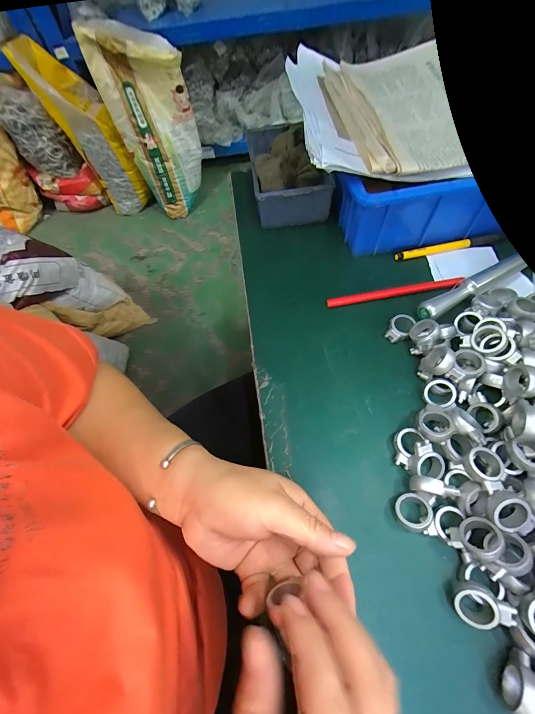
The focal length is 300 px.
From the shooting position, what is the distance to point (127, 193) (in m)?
1.659

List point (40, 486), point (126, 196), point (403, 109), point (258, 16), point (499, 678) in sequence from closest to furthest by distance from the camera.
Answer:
1. point (40, 486)
2. point (499, 678)
3. point (403, 109)
4. point (258, 16)
5. point (126, 196)

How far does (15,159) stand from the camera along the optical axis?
1.822 meters

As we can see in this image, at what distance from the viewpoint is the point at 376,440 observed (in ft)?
0.885

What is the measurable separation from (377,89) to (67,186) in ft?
6.792

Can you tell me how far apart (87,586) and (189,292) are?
1.267m

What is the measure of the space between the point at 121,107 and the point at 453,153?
60.99 inches

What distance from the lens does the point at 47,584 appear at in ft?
0.479

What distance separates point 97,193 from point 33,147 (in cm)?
56.6

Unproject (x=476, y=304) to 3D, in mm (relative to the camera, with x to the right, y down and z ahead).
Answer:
(208, -53, 302)

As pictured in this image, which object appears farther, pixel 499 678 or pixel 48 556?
pixel 499 678

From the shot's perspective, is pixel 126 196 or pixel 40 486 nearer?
pixel 40 486

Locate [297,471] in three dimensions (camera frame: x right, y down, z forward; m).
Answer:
(0.026, 0.100, 0.264)

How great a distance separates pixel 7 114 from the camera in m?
1.843

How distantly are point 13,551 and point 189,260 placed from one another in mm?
1421

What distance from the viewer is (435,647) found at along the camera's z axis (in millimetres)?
201

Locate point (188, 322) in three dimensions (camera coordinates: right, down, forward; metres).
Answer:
(-0.327, -0.143, 1.255)

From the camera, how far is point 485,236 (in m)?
0.358

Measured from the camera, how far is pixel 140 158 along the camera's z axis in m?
1.438

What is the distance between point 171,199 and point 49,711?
5.618 ft

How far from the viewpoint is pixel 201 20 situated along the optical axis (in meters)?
1.111

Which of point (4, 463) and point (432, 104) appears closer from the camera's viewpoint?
point (4, 463)

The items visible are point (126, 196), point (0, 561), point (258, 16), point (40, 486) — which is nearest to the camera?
point (0, 561)
